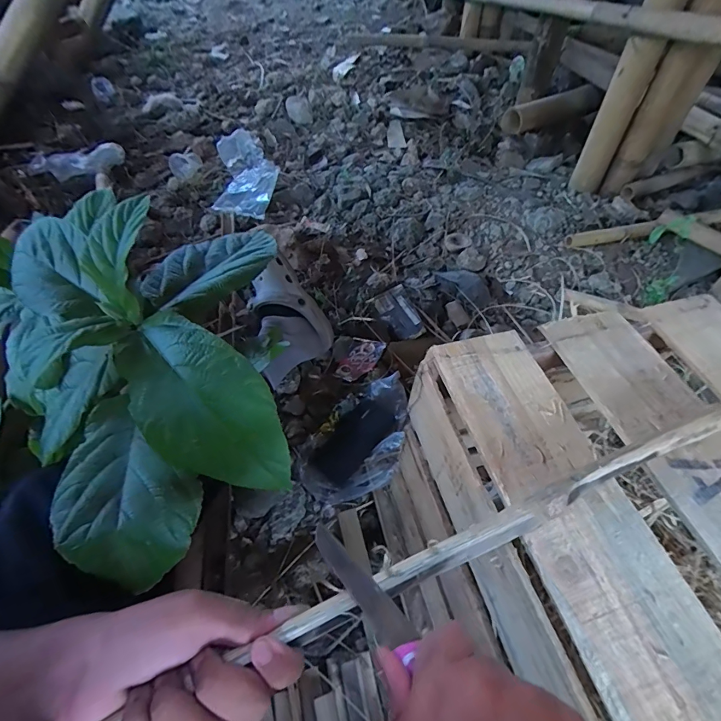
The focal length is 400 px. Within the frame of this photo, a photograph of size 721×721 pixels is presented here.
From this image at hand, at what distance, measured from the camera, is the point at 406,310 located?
92.2 centimetres

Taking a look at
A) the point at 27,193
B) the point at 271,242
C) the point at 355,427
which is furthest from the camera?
the point at 27,193

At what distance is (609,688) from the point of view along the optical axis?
241 millimetres

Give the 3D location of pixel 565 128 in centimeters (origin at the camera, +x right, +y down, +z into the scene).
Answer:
(67.3, -75.9, 132.7)

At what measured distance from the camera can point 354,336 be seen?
0.87m

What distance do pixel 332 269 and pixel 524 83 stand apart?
1018mm

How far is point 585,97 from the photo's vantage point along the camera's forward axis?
1362 mm

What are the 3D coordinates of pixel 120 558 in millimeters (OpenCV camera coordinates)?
(-235, 194, 396)

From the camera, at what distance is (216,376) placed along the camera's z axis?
0.39 m

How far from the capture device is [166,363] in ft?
1.30

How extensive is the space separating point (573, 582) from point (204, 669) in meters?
0.24

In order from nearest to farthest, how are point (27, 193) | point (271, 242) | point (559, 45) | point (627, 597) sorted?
point (627, 597)
point (271, 242)
point (27, 193)
point (559, 45)

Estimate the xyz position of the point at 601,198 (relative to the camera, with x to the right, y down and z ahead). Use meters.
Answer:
(0.681, -0.458, 1.144)

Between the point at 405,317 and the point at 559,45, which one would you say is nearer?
the point at 405,317

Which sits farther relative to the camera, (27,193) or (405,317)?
(27,193)

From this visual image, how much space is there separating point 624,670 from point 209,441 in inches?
13.96

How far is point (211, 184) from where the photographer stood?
111.7cm

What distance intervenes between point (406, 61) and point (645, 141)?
1056 mm

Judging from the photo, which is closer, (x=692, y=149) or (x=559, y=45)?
(x=692, y=149)

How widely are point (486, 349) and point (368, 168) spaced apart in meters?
1.01

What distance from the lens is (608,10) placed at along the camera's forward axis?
0.92 meters

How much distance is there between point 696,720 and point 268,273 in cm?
78.4

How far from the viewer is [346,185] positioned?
1.15 metres
